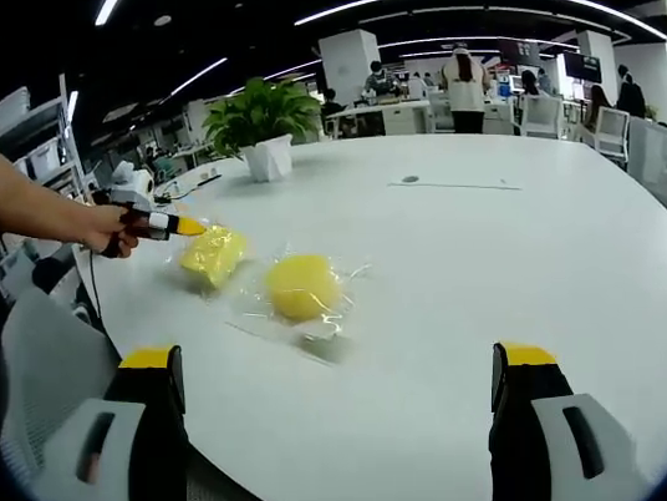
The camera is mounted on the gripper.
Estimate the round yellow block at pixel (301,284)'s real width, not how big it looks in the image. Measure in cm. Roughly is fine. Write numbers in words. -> Eight centimetres
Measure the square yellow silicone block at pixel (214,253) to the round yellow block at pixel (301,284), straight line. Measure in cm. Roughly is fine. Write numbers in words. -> Eighteen centimetres
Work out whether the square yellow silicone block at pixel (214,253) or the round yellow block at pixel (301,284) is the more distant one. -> The square yellow silicone block
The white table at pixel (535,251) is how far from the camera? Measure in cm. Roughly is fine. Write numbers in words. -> Twenty-eight centimetres
